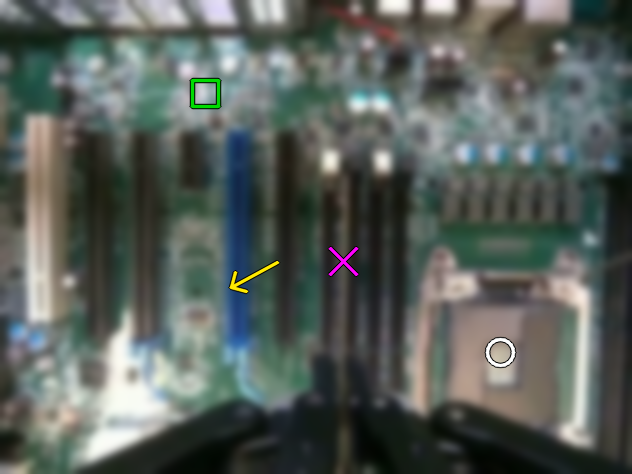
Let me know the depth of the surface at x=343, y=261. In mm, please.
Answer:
185
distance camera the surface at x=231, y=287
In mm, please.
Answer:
186
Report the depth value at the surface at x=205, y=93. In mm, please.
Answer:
191
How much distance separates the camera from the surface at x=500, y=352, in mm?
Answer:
196
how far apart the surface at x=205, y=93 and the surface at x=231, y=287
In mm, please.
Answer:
85
